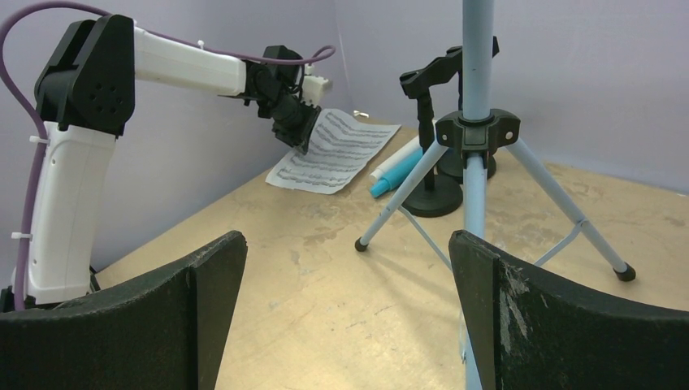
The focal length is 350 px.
- does point (135,231) sit further than 100 centimeters away from the lens
Return a boolean.
- false
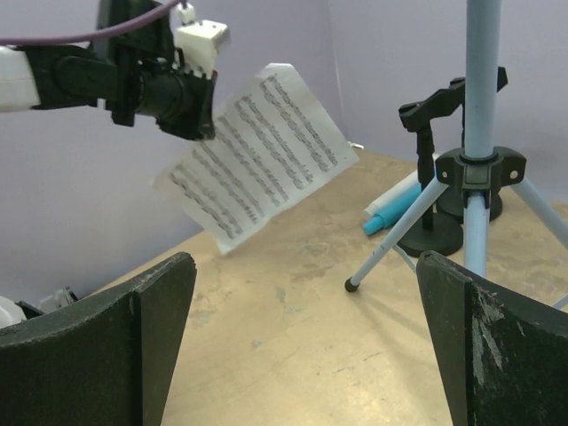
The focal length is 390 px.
- does point (275,339) sit further than 20 centimeters away from the lens
Return a boolean.
- true
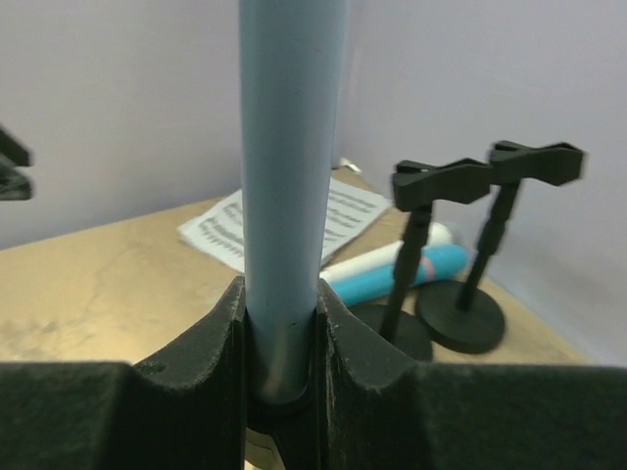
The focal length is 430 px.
- does point (150,352) sit further than 20 centimeters away from the lens
Return a boolean.
- true
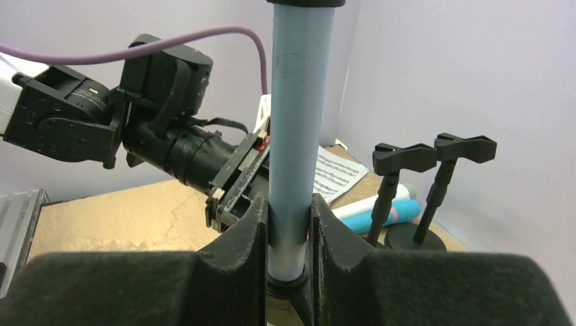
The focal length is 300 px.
- does point (58,161) sit further than 30 centimeters away from the lens
Return a boolean.
- true
